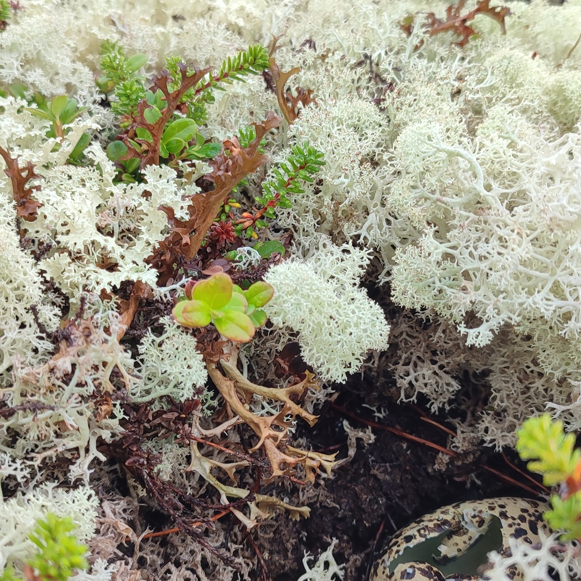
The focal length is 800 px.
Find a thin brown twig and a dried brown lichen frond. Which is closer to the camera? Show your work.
Thin brown twig: at (395, 431), depth: about 19.5 cm
Dried brown lichen frond: at (215, 196), depth: about 16.0 cm
Depths: 16.0 < 19.5
Closer: dried brown lichen frond
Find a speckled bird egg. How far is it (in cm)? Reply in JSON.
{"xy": [450, 553], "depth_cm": 17.0}
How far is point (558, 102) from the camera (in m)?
0.195
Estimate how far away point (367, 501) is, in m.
0.187
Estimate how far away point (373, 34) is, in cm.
20.5
